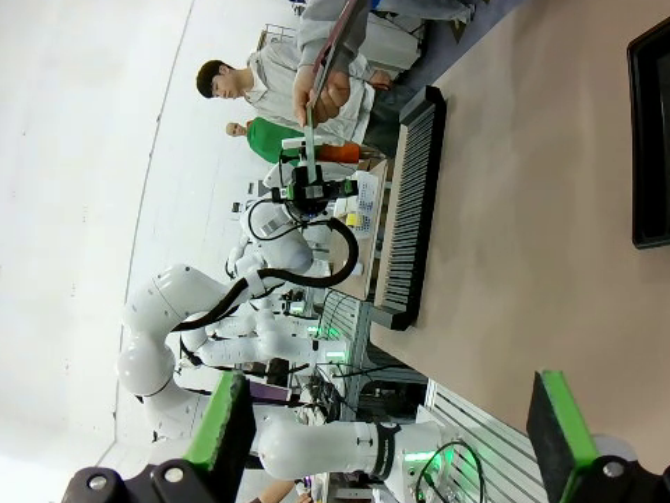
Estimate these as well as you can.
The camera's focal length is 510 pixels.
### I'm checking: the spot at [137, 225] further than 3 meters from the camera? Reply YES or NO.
YES

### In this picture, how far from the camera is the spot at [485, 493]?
0.82 meters

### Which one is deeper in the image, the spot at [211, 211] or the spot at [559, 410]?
the spot at [211, 211]

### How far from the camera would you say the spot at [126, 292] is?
5.36 meters

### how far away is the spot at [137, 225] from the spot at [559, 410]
5.79 meters

